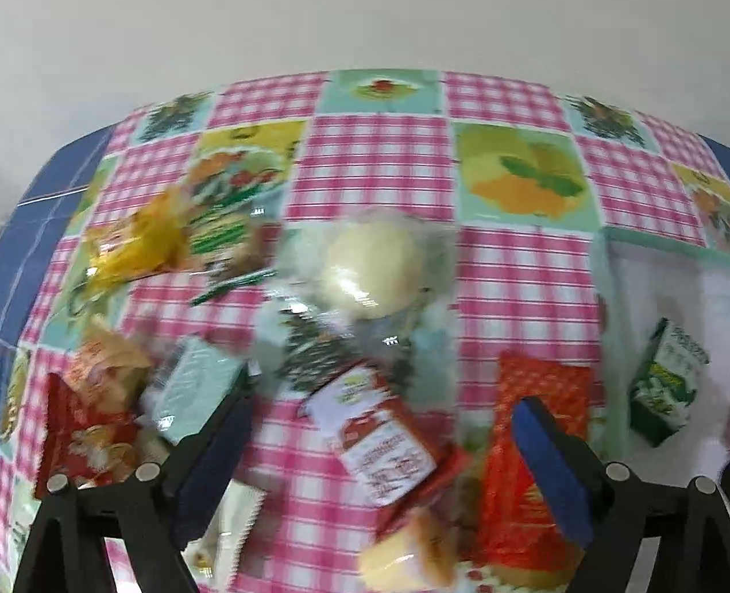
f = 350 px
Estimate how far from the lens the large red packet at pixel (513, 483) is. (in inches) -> Looks like 5.7 inches.
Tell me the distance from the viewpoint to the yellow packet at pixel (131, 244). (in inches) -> About 8.5 inches from the camera.
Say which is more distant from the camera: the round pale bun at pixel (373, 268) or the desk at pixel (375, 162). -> I'd go with the desk.
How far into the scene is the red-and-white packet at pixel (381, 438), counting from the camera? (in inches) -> That's 6.0 inches.
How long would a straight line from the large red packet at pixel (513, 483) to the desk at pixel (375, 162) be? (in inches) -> Straight line: 9.6 inches.
